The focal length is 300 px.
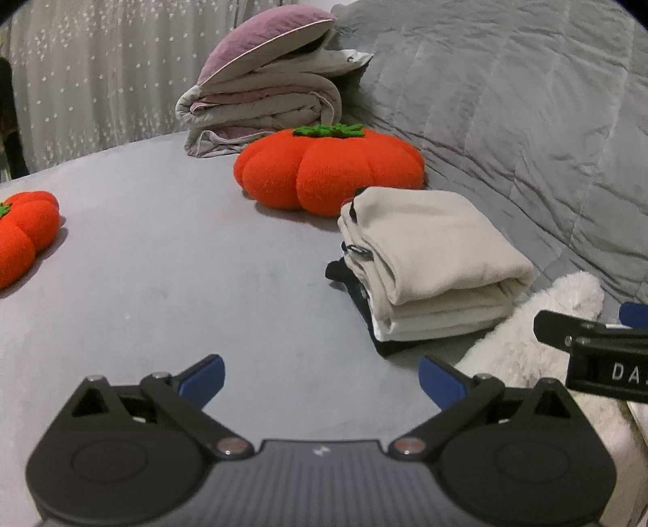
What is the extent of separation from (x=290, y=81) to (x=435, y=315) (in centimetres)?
82.7

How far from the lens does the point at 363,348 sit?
319 mm

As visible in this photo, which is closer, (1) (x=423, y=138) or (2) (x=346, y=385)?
(2) (x=346, y=385)

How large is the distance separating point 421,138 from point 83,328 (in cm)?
75.6

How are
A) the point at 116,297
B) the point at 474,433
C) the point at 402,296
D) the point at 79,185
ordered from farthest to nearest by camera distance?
the point at 79,185 > the point at 116,297 > the point at 402,296 > the point at 474,433

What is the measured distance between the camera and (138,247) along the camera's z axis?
44.7cm

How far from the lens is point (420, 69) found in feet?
1.96

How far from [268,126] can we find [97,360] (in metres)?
0.81

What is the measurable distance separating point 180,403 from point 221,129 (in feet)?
3.07

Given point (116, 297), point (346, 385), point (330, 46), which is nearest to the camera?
point (346, 385)

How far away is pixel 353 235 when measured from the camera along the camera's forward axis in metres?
0.31

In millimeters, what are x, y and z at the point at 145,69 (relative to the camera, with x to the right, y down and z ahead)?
(-1275, -1567, 1492)

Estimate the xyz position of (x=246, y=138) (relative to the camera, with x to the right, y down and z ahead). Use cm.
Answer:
(-22.9, -44.8, 82.4)

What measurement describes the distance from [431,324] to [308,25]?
2.489ft

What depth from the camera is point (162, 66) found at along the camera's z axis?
1.54m

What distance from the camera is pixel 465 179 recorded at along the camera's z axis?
0.53 m

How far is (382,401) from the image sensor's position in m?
0.27

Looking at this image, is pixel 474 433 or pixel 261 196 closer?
pixel 474 433

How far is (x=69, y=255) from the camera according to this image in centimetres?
42.2

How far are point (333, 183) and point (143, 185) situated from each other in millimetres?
538

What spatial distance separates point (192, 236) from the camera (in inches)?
18.56

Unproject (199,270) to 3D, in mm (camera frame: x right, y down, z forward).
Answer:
(-172, -22, 405)

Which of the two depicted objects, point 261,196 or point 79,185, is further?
point 79,185
